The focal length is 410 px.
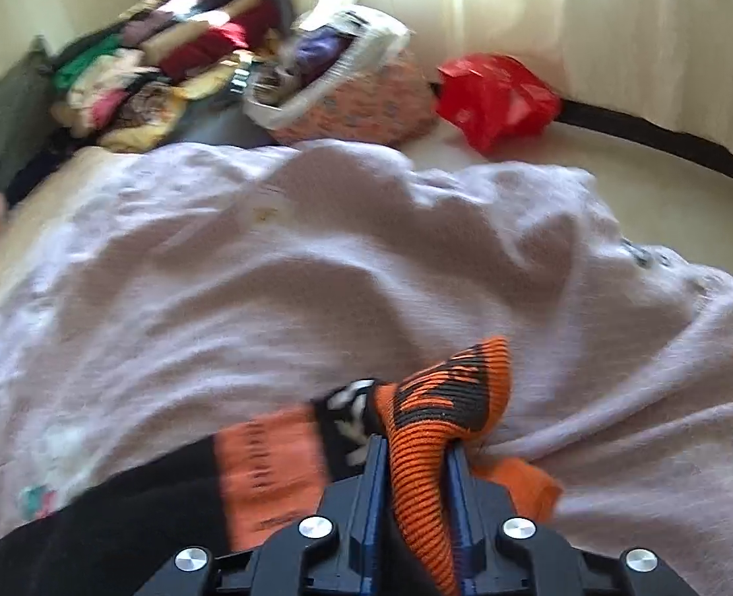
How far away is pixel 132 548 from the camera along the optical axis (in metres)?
0.120

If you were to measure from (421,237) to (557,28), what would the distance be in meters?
1.201

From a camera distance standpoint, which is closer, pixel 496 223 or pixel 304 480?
pixel 304 480

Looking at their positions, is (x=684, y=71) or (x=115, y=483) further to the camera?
(x=684, y=71)

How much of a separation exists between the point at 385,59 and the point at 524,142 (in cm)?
50.4

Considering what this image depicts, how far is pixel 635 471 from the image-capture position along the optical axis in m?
0.091

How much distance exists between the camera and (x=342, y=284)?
0.168 m

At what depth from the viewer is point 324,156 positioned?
0.212 metres

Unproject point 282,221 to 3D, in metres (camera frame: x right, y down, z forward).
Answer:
(-0.048, -0.044, 0.224)

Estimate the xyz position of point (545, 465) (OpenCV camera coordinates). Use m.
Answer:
(0.053, 0.049, 0.104)

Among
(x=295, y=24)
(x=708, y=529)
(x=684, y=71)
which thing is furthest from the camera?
(x=295, y=24)

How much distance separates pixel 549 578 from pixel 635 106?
1.328 metres

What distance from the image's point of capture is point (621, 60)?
2.760ft

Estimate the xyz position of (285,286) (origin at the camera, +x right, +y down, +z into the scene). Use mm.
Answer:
(-38, -6, 186)

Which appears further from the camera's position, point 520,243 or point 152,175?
point 152,175

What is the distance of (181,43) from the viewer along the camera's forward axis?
3.798 ft

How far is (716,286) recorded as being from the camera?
0.344 feet

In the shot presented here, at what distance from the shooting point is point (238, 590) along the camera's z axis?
2.28 inches

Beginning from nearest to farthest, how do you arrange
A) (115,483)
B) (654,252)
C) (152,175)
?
(654,252)
(115,483)
(152,175)

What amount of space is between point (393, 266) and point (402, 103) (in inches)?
47.61

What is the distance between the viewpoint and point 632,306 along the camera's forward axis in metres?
0.110

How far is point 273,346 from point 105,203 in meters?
0.383

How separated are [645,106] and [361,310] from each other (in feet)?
4.100
